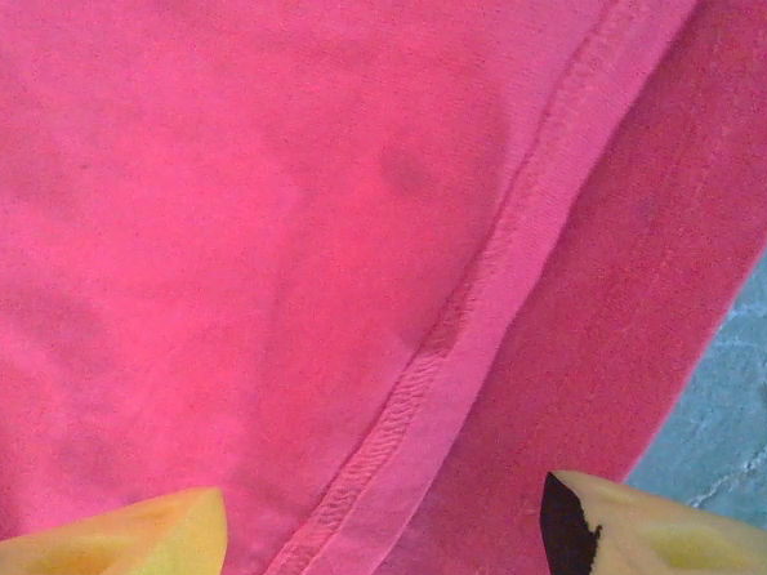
Input: What vertical correction in the tool frame aligns the tool tip with the fabric at 268,231?
[a] down 4 centimeters [b] up 4 centimeters
Output: [b] up 4 centimeters
Input: Is the fabric at 268,231 leftward or rightward of the gripper?
[a] left [b] right
Output: [a] left
Input: How far ahead along the tool axis is the fabric at 268,231 from the TCP?
[a] 5 centimeters [b] 10 centimeters [c] 3 centimeters
Output: [a] 5 centimeters
